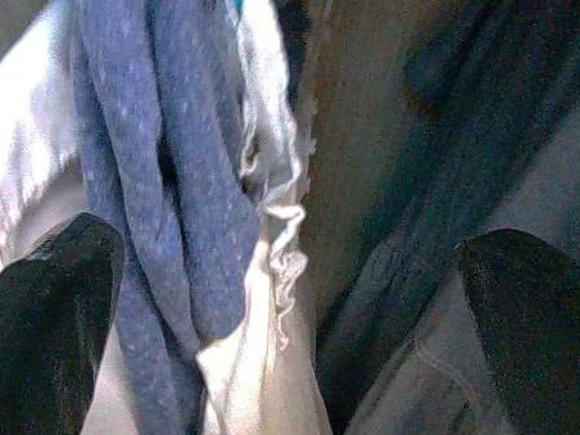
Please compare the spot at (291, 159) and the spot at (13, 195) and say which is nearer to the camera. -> The spot at (13, 195).
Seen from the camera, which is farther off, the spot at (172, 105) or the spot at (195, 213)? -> The spot at (195, 213).
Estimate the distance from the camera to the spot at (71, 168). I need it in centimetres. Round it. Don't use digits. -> Fourteen centimetres.
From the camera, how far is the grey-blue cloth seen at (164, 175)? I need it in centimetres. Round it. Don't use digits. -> Fourteen centimetres.
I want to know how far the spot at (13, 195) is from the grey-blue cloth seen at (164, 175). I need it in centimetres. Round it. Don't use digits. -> Four centimetres.
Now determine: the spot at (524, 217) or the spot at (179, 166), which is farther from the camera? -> The spot at (524, 217).
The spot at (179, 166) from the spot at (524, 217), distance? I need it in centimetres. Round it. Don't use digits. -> Twenty-three centimetres.
